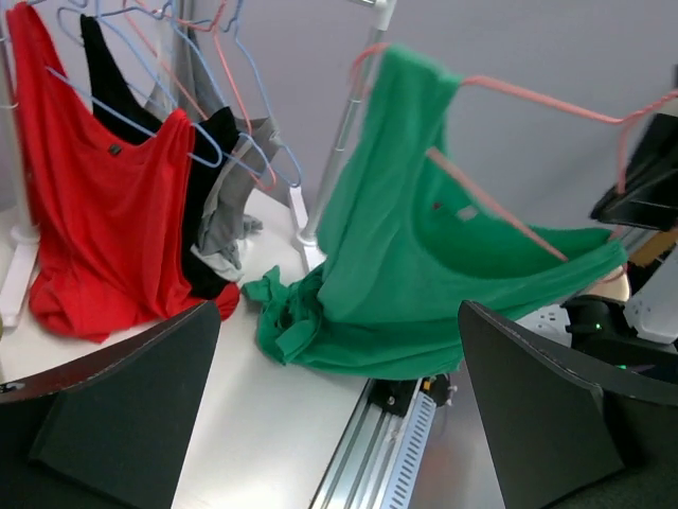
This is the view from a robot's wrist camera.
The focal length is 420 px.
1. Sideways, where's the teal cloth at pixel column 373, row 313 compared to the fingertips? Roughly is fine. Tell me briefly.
About 0.04 metres right, I think.
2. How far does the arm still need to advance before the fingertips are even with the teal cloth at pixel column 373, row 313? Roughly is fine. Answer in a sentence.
That'd be 0.20 metres.
